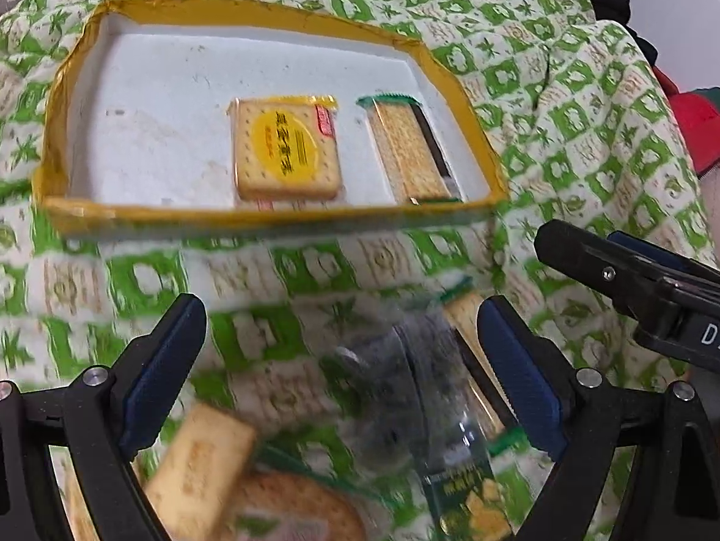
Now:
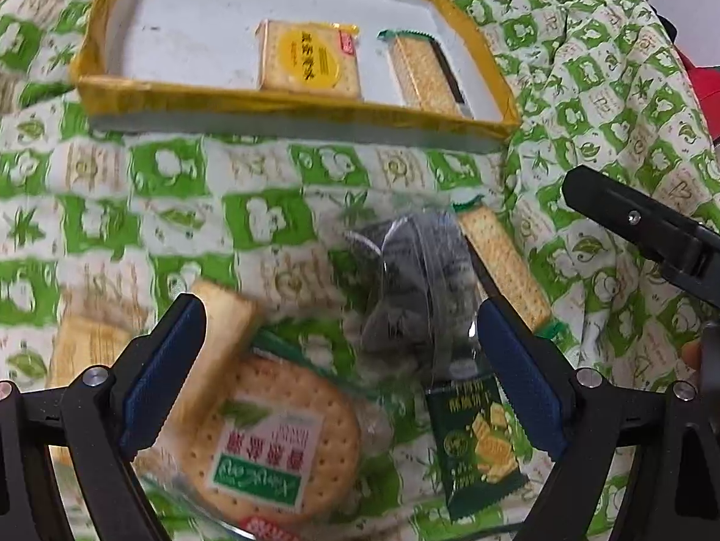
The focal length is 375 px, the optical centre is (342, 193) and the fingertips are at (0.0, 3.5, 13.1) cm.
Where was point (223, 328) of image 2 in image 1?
[227, 452]
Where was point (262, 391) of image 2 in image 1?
[270, 504]
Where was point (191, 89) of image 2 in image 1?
[159, 213]
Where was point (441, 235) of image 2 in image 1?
[431, 342]
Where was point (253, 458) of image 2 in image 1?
out of view
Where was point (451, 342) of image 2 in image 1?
[444, 433]
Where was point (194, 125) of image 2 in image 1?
[169, 233]
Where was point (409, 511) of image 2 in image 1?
out of view
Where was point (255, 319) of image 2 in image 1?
[256, 442]
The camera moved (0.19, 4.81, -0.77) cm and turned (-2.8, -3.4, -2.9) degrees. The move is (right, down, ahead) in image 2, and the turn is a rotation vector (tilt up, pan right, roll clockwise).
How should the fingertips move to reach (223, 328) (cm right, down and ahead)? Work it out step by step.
Match in image 1: (227, 452)
Lens distortion: too large to triangulate
Depth by eye ≈ 14.6 cm
Right of the camera ≈ -5.0 cm
Down from the camera ≈ 5.7 cm
From the fingertips = (right, down, depth) - fingertips = (-5.0, 5.7, 14.6) - (0.0, 3.5, 13.1) = (-5.0, 2.2, 1.5) cm
Is that point where the fingertips would close? no
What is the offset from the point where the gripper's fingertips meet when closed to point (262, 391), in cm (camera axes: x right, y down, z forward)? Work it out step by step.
Match in image 1: (270, 504)
Lens distortion: too large to triangulate
Depth by eye ≈ 13.8 cm
Right of the camera ≈ -3.3 cm
Down from the camera ≈ 8.2 cm
From the fingertips = (right, down, depth) - fingertips = (-3.3, 8.2, 13.8) - (0.0, 3.5, 13.1) = (-3.3, 4.7, 0.7) cm
Is that point where the fingertips would close? no
